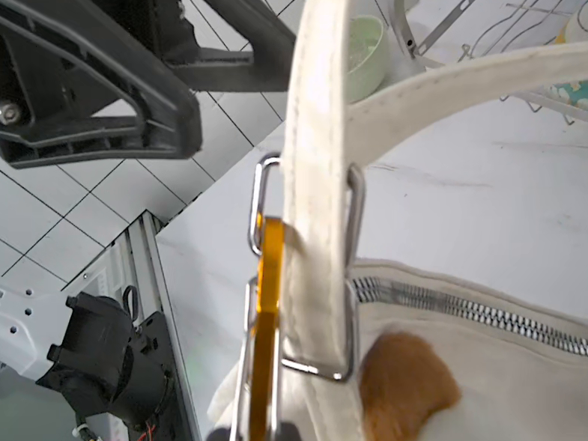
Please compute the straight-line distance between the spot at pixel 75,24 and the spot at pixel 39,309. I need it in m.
Roughly 0.379 meters.

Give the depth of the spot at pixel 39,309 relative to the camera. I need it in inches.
Roughly 17.1 inches.

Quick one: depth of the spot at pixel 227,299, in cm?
Roughly 58.9 centimeters.

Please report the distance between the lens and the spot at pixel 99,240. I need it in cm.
Roughly 77.7 centimeters.

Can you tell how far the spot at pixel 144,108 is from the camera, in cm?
Roughly 13.1 centimeters.

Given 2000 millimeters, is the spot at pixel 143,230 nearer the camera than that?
Yes.

